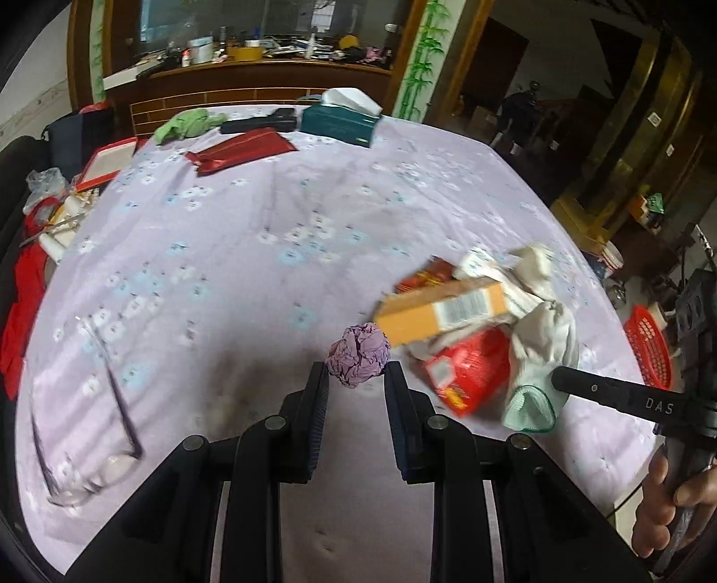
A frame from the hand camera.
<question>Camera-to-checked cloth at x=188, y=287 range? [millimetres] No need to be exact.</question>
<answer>no checked cloth visible</answer>
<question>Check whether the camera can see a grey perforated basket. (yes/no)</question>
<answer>no</answer>
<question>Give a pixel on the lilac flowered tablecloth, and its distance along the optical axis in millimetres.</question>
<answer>x=251, y=278, 248 mm</answer>
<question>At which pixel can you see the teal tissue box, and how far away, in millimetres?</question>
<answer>x=339, y=123, 432 mm</answer>
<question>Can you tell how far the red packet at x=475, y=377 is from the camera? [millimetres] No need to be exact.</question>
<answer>211 mm</answer>
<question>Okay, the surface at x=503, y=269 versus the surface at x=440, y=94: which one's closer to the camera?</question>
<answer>the surface at x=503, y=269</answer>
